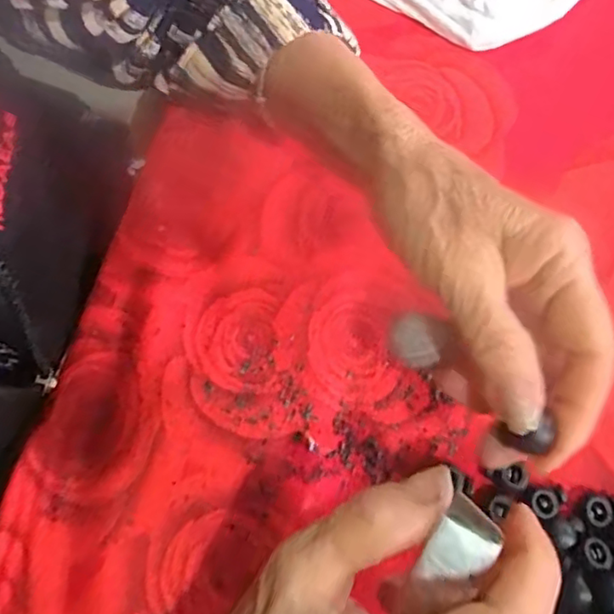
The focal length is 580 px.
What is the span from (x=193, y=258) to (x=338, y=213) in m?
0.078

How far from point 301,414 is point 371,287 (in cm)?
7.1

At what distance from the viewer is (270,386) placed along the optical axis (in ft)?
0.940

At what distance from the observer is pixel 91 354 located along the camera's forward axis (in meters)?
0.289

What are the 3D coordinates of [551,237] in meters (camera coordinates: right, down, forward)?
(0.085, -0.024, 0.192)

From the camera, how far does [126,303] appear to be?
29.6 cm

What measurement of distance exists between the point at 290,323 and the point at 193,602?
0.396 ft

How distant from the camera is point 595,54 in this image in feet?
1.083

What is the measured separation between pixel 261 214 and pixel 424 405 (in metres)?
0.130

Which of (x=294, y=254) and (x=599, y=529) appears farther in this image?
(x=294, y=254)

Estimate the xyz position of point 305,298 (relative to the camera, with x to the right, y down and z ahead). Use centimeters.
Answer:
(0.0, -0.6, 30.0)

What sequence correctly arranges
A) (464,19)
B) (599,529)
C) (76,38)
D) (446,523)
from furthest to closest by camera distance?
(464,19), (76,38), (599,529), (446,523)

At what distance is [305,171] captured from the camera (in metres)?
0.319

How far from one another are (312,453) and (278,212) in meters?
0.124

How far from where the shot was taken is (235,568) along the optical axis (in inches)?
10.55

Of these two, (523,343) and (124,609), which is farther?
(124,609)

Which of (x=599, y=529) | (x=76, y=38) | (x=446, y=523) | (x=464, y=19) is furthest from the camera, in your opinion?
(x=464, y=19)

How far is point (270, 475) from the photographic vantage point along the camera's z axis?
273 millimetres

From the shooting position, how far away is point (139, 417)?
278 mm

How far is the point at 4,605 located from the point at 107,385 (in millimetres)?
88

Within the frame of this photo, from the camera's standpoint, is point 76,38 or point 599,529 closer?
point 599,529

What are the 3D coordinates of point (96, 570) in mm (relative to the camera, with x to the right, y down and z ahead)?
(-82, 102, 264)

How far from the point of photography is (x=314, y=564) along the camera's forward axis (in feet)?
0.618
